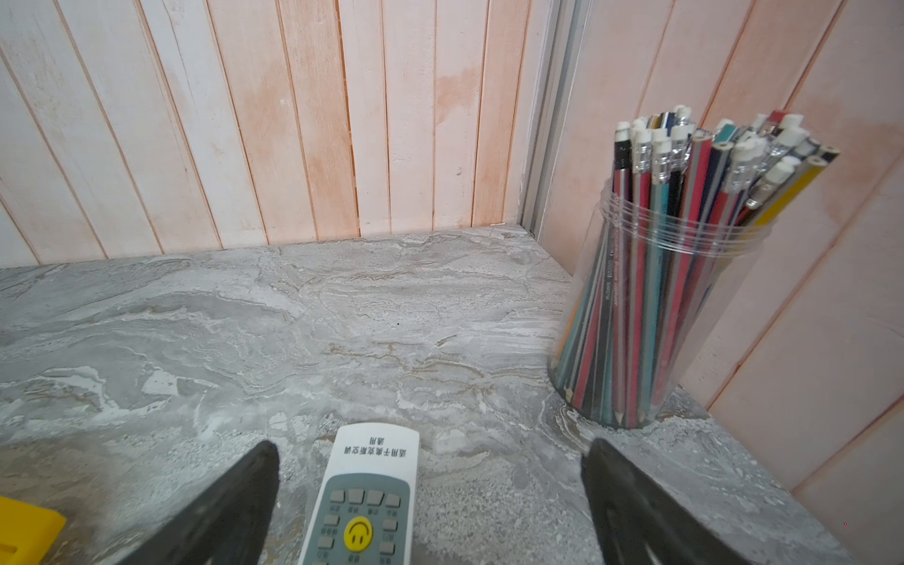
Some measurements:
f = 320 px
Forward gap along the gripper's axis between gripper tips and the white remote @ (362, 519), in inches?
1.3 in.
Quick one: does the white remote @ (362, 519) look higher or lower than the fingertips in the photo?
Lower.
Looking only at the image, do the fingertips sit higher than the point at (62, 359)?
No.
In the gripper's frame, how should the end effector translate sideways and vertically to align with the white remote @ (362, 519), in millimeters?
Left 34 mm; down 96 mm.
